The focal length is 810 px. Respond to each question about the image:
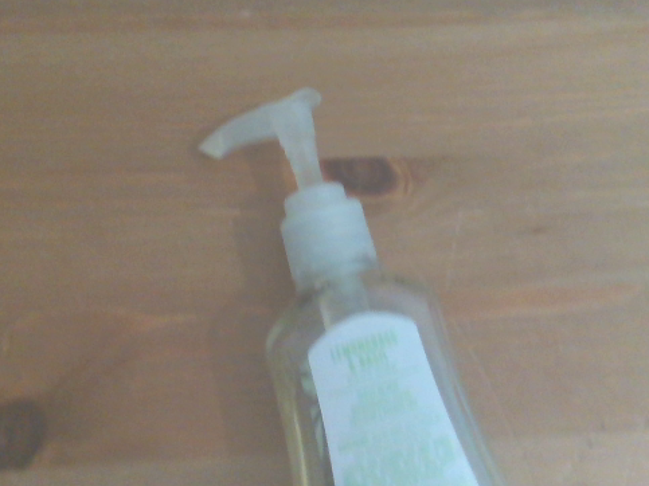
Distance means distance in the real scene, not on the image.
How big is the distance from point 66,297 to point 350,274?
0.093 m

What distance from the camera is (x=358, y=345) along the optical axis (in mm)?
220

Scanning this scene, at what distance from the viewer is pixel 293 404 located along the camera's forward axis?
9.47 inches

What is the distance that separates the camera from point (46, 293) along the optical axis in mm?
264

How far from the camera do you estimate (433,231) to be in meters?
0.276

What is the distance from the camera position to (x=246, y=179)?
27.6 cm

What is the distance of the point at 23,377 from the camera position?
0.847 ft

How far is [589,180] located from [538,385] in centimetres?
7.4

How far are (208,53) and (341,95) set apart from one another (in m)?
0.049

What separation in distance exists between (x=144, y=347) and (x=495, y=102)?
5.78 inches

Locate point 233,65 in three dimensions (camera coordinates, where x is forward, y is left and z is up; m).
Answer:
(0.284, 0.032, 0.062)

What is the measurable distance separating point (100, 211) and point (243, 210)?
0.155ft

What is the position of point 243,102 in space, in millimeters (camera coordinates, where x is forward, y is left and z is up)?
(282, 28, 49)

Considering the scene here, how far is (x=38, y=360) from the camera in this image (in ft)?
0.852

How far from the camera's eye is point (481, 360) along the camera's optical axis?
26.8cm

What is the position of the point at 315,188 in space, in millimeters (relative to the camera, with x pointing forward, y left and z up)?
(256, 3, 17)

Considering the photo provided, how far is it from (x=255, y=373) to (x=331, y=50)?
0.116 m

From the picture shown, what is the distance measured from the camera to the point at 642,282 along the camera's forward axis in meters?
0.277
